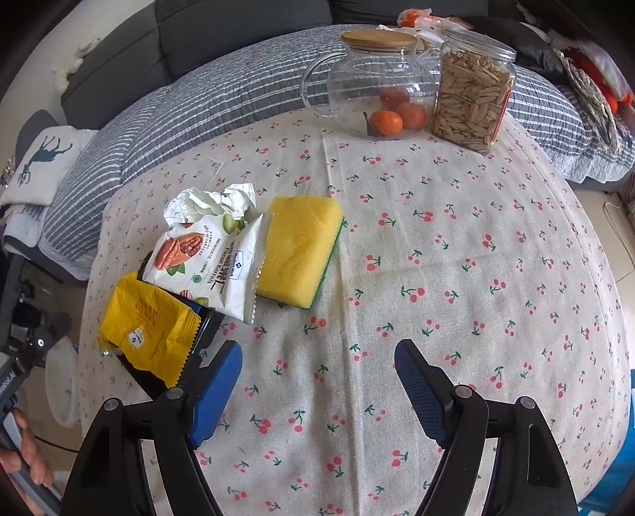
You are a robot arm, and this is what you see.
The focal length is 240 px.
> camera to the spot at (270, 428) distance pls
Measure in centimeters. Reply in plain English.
Along the camera's viewing axis, the spot at (270, 428) is 15.8 centimeters out.
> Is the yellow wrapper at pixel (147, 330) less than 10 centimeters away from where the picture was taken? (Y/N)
N
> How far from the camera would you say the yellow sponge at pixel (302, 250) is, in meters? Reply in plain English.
The yellow sponge at pixel (302, 250) sits 0.174 meters from the camera.
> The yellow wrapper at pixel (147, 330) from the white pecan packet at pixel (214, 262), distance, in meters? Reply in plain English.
The distance separating the yellow wrapper at pixel (147, 330) and the white pecan packet at pixel (214, 262) is roughly 0.076 meters.
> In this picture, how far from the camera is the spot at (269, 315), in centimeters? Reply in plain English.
The depth of the spot at (269, 315) is 19.5 centimeters.
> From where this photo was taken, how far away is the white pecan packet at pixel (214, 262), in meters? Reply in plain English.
The camera sees the white pecan packet at pixel (214, 262) at a depth of 0.175 meters.
